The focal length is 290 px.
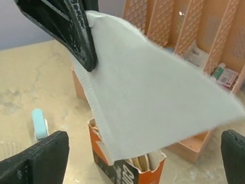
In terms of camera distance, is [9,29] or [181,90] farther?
[9,29]

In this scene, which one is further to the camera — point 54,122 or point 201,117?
point 54,122

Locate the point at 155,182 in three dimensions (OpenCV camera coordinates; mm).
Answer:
(57, 158, 485)

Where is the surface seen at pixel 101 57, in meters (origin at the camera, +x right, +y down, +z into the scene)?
(-0.014, -0.023, 0.195)

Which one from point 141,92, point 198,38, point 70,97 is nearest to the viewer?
point 141,92

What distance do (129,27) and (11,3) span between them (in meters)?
0.714

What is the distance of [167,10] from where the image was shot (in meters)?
0.733

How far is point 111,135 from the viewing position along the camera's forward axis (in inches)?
8.68

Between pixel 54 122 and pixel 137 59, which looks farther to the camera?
pixel 54 122

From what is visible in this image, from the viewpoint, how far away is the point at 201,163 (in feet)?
1.895

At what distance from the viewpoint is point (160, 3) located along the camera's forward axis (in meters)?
0.678

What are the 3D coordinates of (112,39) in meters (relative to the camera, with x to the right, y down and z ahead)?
(-0.006, -0.033, 0.182)

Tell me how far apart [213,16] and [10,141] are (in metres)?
0.555

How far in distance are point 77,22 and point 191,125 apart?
0.323ft

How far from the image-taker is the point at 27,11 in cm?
21.9

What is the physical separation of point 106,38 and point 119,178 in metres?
0.367

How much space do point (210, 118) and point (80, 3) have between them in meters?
0.110

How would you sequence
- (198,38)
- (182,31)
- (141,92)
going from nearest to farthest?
1. (141,92)
2. (182,31)
3. (198,38)

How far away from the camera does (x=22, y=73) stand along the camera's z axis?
0.768 metres

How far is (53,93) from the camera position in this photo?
0.717 meters

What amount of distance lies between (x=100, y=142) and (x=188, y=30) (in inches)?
14.13

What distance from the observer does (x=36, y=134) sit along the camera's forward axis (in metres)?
0.595

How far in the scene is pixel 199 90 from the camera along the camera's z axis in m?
0.156
